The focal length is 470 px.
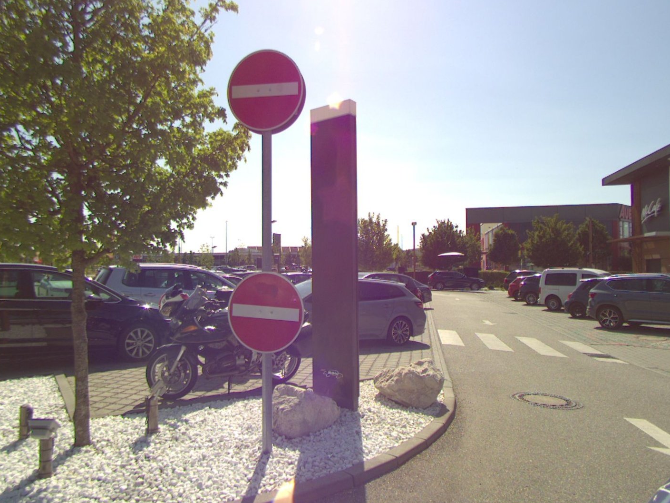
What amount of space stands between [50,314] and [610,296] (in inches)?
593

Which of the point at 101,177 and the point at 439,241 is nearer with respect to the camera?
the point at 101,177

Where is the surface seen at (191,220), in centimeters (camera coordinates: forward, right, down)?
(428, -133, -28)

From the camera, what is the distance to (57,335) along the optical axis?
6777 mm

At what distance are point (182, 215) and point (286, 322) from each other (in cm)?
224

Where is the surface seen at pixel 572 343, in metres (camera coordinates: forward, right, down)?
(11.75, 5.62, 2.12)

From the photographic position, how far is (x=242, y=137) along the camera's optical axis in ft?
14.0

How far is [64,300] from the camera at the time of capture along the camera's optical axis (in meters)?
8.22

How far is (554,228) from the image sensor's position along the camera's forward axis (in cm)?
4589

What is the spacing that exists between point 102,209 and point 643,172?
143ft

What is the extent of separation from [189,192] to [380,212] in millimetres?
28466

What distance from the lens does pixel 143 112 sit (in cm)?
285

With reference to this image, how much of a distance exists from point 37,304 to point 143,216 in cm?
458

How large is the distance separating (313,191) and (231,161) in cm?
121

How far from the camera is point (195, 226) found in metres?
4.25

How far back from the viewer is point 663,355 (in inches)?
395

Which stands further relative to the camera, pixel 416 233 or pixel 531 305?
pixel 416 233

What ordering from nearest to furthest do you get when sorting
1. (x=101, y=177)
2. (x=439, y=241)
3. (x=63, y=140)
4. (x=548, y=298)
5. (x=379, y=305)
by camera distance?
(x=63, y=140), (x=101, y=177), (x=379, y=305), (x=548, y=298), (x=439, y=241)

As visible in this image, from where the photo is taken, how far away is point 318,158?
4.98 m

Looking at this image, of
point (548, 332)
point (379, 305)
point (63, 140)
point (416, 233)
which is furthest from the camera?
point (416, 233)

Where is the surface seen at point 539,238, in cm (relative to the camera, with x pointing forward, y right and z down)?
(4617, 1911, -117)

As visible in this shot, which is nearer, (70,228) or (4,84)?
(4,84)

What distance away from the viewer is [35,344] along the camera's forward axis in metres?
6.59
